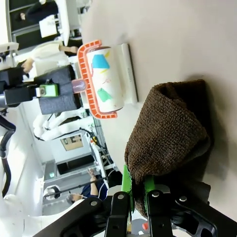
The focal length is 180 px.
Q1. Which is the more faraway one, the spot at pixel [54, 88] or the cloth seen at [171, 133]?
A1. The spot at pixel [54, 88].

Q2. depth from camera for the spot at pixel [87, 74]
A rough figure will do.
A2. 12 inches.

Q3. Tell me how far into the scene the spot at pixel [26, 130] sits, measured from the camera. A rough figure will do.
A3. 192 inches.

Q4. From the camera's point of view, is the spot at pixel [236, 76] or the spot at pixel [22, 126] farther away?
A4. The spot at pixel [22, 126].

